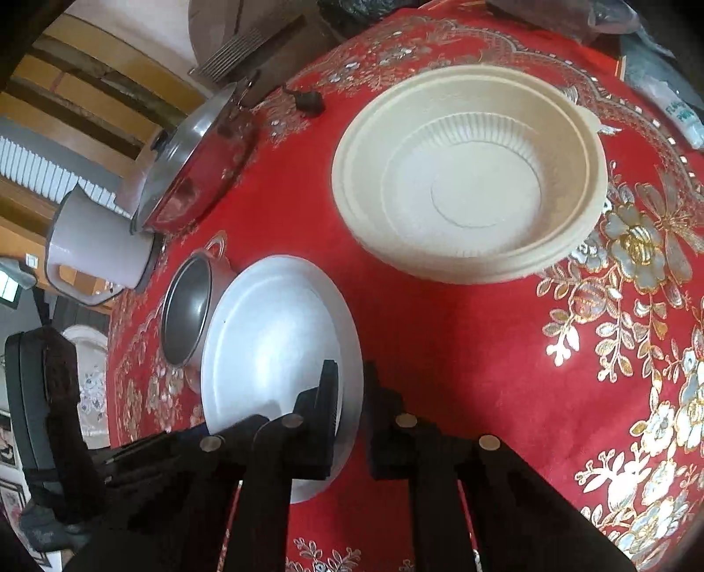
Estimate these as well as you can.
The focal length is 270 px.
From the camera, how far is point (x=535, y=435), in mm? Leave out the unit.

95

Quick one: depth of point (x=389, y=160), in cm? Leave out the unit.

15.6

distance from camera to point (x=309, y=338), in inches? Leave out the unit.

6.3

